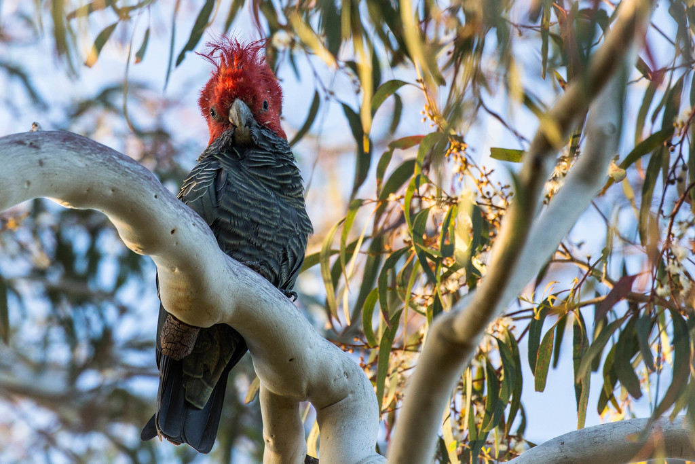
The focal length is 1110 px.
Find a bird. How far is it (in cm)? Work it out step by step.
Location: (241, 230)
Edges: (193, 445), (265, 42)
Size in the image = sqrt((265 - 193)^2 + (445 - 42)^2) = 409 px
Real size ≈ 35.2 cm
Distance from the camera = focal length * real size / size in the image = 1110 * 35.2 / 409 = 95.5 cm
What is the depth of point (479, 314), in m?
0.61
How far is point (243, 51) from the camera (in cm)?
103.0
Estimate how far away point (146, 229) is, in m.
0.69
